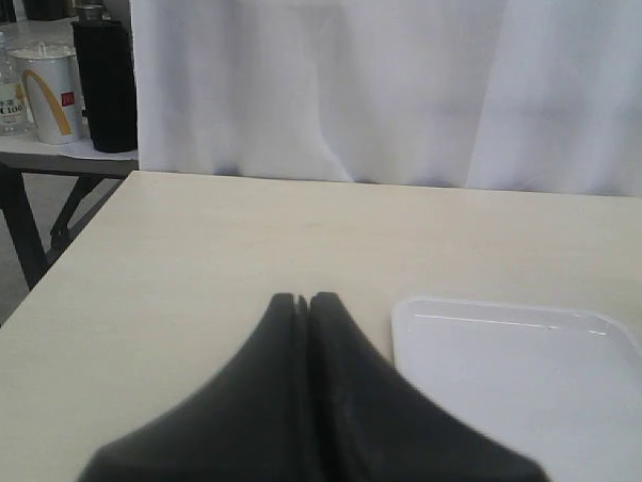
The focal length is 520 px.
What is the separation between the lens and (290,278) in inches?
19.75

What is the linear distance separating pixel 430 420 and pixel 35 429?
0.355m

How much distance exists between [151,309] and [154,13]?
1.128ft

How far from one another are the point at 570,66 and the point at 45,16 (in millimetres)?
4550

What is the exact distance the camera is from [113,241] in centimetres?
55.1

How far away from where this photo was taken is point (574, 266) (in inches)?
21.35

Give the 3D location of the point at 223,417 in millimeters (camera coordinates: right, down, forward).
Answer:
(-12, 22, 68)

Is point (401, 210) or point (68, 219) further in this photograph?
point (68, 219)

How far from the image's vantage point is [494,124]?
2.131 ft

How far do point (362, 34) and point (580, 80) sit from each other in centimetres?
26.5

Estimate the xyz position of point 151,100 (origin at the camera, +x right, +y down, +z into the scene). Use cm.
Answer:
(-20.8, -17.2, 63.6)

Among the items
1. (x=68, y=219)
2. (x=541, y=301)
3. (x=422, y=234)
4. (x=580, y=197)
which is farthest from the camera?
(x=68, y=219)

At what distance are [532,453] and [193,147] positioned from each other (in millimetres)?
509

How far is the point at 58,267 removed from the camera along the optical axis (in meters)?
0.506

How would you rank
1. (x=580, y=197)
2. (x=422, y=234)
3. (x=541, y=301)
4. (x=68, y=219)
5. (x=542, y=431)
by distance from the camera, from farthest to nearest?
(x=68, y=219)
(x=580, y=197)
(x=422, y=234)
(x=541, y=301)
(x=542, y=431)

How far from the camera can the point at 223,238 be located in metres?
0.562

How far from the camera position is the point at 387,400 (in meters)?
0.075

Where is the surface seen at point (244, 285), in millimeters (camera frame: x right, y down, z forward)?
(-71, 41, 491)

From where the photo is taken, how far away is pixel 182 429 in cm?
6.4

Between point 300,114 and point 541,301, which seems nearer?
point 541,301

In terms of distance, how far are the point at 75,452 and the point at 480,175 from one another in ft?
1.805

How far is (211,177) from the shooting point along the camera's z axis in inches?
27.50

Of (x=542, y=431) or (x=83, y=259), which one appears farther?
(x=83, y=259)
